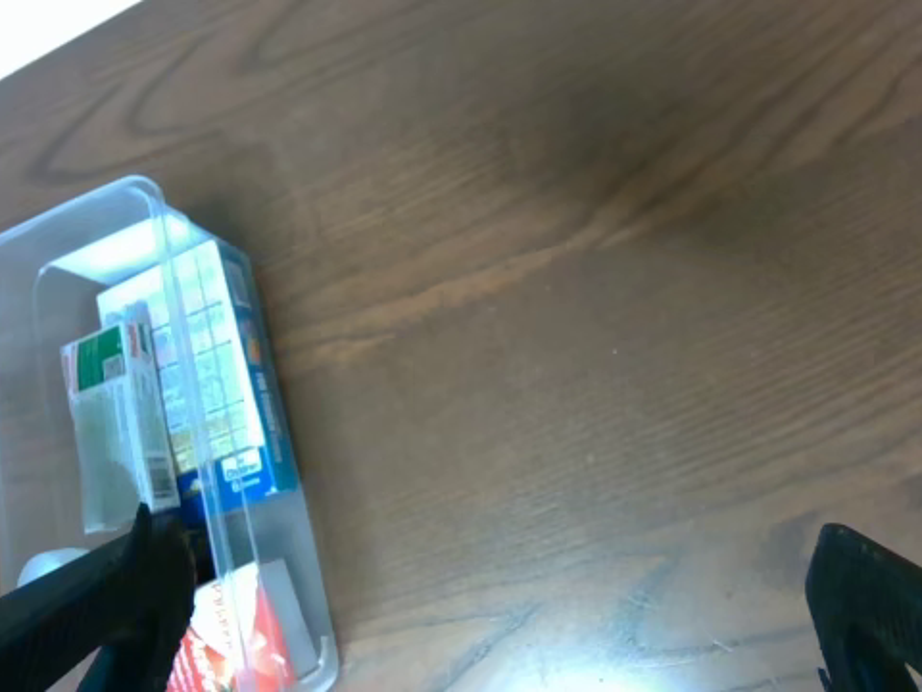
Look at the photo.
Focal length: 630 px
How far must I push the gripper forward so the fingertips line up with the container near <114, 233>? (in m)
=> The container near <114, 233>: 0.303 meters.
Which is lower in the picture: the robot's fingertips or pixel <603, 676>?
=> Pixel <603, 676> is lower in the picture.
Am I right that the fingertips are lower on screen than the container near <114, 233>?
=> Yes.
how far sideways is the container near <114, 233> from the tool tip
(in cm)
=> Approximately 24.1 centimeters to the left.
